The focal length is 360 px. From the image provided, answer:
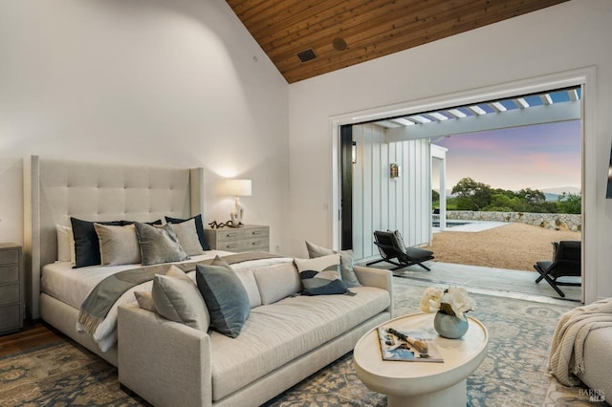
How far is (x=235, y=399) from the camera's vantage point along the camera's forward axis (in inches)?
71.1

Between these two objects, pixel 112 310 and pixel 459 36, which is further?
pixel 459 36

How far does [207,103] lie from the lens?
5.25m

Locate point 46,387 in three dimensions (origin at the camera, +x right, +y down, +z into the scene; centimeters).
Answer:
(-163, 116, 227)

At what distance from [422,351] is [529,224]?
727 centimetres

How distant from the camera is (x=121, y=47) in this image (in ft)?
14.0

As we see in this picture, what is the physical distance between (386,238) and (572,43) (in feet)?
11.3

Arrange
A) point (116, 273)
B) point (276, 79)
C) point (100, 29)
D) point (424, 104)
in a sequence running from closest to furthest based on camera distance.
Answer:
point (116, 273) < point (100, 29) < point (424, 104) < point (276, 79)

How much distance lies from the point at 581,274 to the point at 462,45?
9.86 feet

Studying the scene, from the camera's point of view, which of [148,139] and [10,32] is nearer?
[10,32]

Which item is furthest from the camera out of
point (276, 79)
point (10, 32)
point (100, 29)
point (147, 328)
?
point (276, 79)

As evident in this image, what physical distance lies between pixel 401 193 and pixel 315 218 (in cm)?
279

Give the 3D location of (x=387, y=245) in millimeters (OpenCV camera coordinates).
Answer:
(1349, 686, 5949)

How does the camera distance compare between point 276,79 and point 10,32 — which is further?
point 276,79

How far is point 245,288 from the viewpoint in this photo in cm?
264

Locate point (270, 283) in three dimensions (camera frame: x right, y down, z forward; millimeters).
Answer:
(-280, 624, 2818)

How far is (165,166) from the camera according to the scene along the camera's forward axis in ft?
15.3

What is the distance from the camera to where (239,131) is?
18.7ft

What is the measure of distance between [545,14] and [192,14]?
441 cm

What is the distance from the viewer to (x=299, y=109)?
6.38 metres

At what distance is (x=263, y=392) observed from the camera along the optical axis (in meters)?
1.95

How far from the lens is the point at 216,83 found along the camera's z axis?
538 centimetres

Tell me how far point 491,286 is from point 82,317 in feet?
16.0
